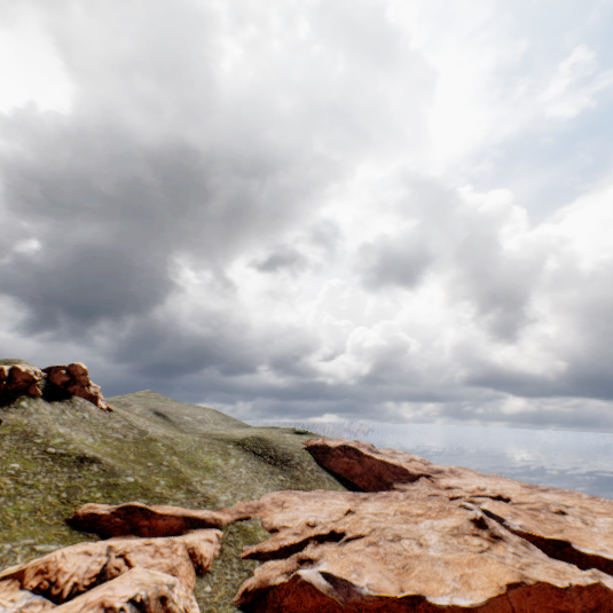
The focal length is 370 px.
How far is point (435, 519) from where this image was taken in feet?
189

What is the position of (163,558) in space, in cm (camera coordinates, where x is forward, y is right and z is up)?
(3849, -1478, -2605)

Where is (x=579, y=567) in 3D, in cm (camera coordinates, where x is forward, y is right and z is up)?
(5177, 3785, -3635)

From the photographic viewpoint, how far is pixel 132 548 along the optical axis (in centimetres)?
3815

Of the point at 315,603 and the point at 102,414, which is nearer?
the point at 315,603

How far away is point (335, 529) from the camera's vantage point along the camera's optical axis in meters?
47.7

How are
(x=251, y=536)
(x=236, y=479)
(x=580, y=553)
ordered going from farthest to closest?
(x=236, y=479) → (x=580, y=553) → (x=251, y=536)

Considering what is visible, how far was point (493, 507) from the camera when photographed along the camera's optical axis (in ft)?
201

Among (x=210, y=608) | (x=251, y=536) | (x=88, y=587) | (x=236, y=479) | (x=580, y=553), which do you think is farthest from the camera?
(x=236, y=479)

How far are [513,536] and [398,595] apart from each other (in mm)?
27710

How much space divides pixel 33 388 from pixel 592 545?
9308cm

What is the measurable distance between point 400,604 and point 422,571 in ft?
21.5

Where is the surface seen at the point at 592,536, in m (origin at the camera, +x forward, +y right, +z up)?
(57.34, 44.13, -35.58)

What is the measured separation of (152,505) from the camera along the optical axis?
50214mm

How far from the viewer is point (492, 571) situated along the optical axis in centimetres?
3762

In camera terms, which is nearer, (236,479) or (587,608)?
(587,608)

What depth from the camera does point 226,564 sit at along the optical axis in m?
42.8

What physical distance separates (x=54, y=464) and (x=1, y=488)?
7.75m

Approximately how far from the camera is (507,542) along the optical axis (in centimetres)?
4960

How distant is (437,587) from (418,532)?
16304 millimetres

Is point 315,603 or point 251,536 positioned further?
point 251,536

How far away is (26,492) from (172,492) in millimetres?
17770

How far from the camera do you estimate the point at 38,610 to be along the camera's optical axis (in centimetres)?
2991
